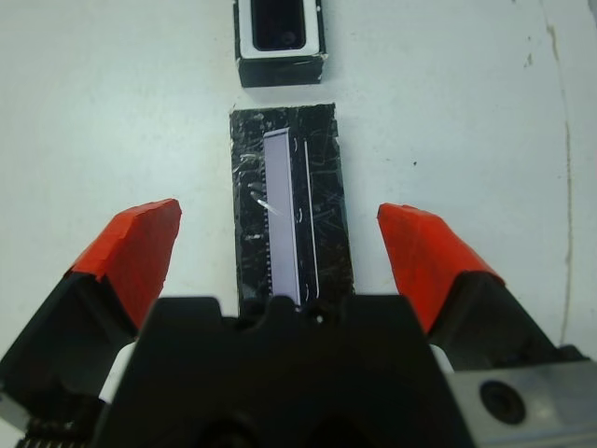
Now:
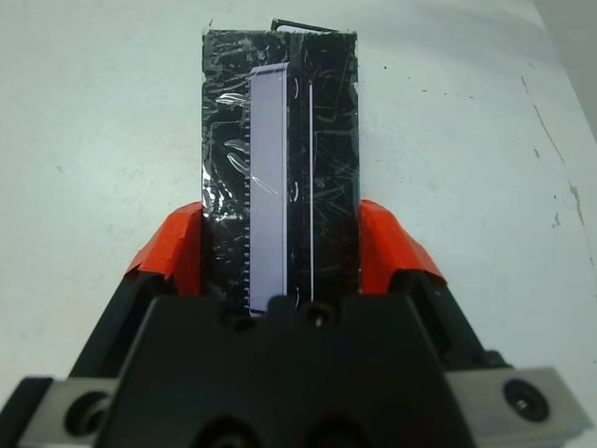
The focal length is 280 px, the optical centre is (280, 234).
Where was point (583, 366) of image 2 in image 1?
[549, 185]
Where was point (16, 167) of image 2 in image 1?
[59, 109]
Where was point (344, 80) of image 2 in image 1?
moved
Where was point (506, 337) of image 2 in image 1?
[471, 169]
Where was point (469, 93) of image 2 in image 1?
out of view
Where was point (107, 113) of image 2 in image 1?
[110, 47]
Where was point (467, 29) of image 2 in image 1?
out of view
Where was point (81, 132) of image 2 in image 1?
[95, 68]
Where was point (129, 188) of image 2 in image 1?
[145, 106]
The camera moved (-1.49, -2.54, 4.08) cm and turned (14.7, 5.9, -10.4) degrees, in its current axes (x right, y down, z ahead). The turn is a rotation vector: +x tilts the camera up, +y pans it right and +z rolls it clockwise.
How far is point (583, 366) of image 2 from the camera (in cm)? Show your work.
In image 1: (549, 185)
Lens distortion: too large to triangulate
Depth ≈ 13.7 cm
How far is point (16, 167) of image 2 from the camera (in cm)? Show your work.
In image 1: (59, 109)
Lens distortion: small
Without the rotation = (59, 109) rotated by (-14.7, -5.9, 10.4) degrees = (54, 142)
Disparity in x = 54 − 16 = 38 px
Pixels from centre = 54 − 280 = -226 px
Depth = (focal length × move right − pixels from centre × move ahead) / disparity = (280 × (-1.49) − (-226) × 4.08) / 38 = (-417.2 − (-922.08)) / 38 = 504.88 / 38 = 13.3 cm
